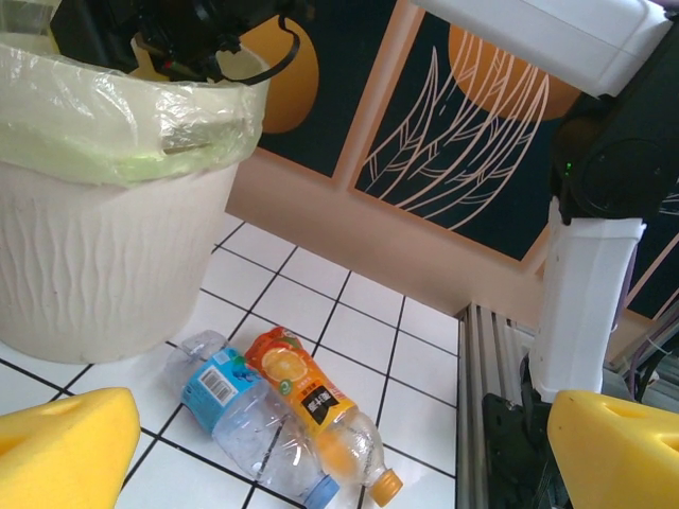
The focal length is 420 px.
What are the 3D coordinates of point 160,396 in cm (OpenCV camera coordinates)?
(-17.8, 14.0, 42.0)

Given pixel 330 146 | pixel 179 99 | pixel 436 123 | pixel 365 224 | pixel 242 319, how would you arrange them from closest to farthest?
pixel 179 99, pixel 242 319, pixel 436 123, pixel 330 146, pixel 365 224

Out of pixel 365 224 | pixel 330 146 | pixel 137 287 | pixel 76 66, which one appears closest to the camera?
pixel 76 66

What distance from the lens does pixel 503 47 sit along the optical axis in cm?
28.5

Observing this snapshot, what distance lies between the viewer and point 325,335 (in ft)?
1.870

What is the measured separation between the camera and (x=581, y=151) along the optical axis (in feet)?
0.922

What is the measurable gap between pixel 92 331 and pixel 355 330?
13.05 inches

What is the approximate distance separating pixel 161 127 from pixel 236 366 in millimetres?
224

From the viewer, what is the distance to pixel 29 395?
1.237 ft

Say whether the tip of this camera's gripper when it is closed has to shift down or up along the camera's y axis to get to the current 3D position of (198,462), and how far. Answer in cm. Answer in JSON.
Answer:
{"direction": "down", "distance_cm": 15.4}

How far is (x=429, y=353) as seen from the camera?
613 mm

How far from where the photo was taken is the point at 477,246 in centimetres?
71.3

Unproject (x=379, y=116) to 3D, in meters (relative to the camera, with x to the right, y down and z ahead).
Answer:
(0.065, -0.219, 0.652)

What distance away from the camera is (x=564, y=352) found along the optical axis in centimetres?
37.1

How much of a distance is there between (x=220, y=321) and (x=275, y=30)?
0.438 meters

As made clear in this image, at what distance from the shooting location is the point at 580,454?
0.084 m

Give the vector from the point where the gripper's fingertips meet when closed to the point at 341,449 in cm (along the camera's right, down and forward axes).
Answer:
(0.2, 14.9, 30.5)

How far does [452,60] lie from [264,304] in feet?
1.420

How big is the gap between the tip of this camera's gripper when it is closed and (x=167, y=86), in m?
0.248

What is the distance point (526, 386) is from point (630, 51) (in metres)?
0.320

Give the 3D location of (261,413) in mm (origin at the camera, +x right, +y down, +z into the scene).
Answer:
(-71, 146, 392)

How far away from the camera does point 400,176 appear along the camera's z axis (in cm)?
68.9

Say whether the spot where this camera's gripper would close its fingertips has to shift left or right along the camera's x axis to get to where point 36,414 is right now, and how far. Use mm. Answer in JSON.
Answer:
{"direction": "left", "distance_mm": 57}

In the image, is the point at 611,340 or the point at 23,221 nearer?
the point at 23,221

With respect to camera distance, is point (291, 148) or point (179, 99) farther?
point (291, 148)

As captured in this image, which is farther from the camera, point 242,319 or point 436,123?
point 436,123

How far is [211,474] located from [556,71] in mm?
425
